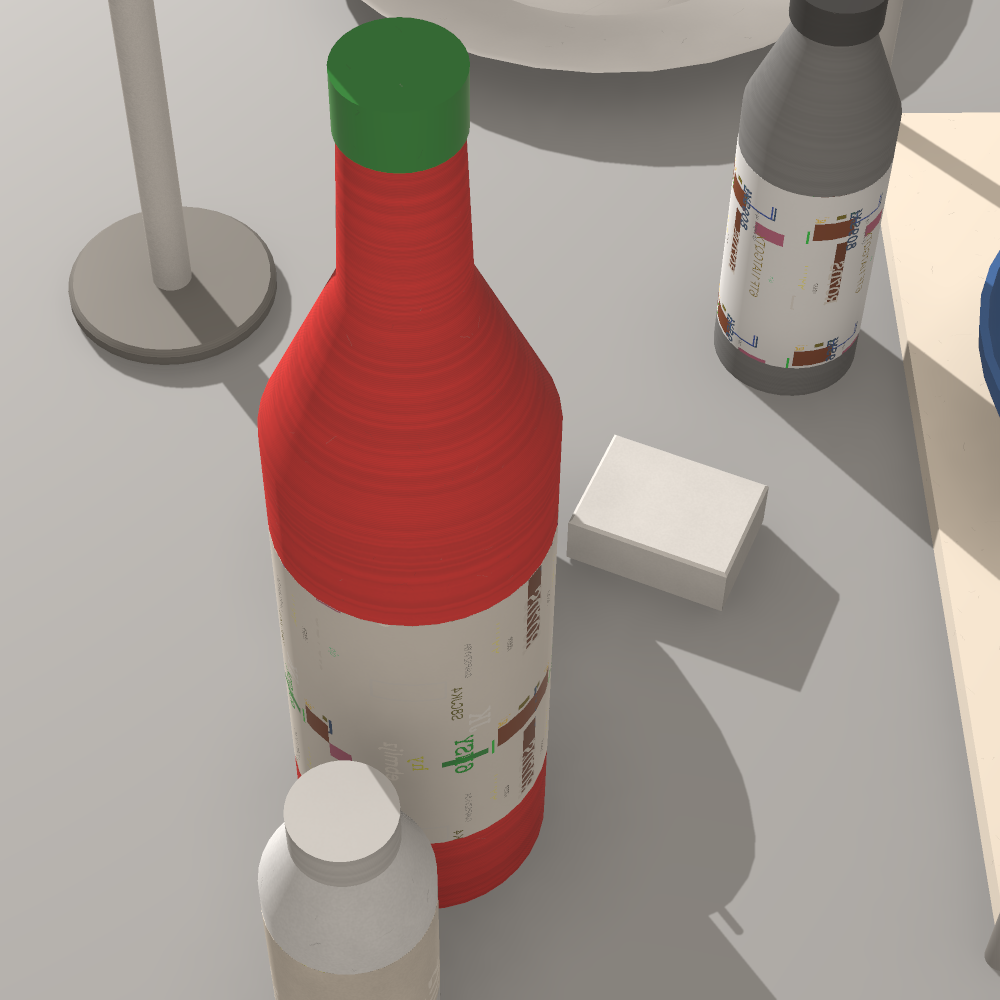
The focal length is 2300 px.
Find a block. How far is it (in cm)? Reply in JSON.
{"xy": [667, 522], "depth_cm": 76.0}
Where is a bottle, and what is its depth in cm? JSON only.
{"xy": [807, 199], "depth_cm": 74.5}
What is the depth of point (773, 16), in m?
0.923
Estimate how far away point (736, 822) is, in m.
0.714
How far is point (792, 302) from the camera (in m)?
0.783
